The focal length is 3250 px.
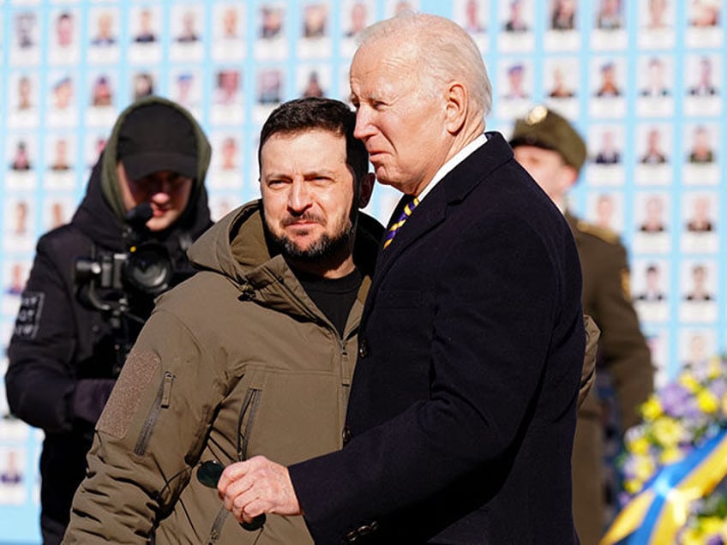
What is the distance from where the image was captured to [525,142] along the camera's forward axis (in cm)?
1055

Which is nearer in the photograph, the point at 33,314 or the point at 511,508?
the point at 511,508

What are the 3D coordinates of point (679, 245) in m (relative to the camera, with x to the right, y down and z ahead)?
(1.11, -0.09, 11.41)

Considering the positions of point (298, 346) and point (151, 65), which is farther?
point (151, 65)

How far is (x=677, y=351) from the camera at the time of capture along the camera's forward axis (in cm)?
1137

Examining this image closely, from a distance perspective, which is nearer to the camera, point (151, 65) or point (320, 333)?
point (320, 333)

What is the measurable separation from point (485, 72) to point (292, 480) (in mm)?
881

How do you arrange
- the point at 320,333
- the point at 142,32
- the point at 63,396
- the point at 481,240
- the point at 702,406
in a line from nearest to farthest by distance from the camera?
1. the point at 481,240
2. the point at 320,333
3. the point at 63,396
4. the point at 702,406
5. the point at 142,32

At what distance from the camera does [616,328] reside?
10547mm

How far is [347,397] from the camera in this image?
6.08m

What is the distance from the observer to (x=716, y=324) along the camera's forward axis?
1124 centimetres

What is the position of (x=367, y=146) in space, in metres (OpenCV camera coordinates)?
(0.01, -0.22, 5.66)

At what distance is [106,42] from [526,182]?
23.0 feet

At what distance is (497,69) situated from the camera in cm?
1172

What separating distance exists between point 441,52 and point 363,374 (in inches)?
22.3

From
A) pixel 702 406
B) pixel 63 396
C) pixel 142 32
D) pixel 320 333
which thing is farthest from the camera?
pixel 142 32

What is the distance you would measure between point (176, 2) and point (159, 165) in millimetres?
4028

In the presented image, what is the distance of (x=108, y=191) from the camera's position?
27.6 ft

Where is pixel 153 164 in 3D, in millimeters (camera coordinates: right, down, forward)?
(-537, -278, 8328)

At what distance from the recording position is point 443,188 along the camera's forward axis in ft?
18.1

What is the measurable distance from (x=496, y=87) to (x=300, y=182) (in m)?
5.52

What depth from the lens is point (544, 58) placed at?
11664 mm

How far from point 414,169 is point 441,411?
25.0 inches
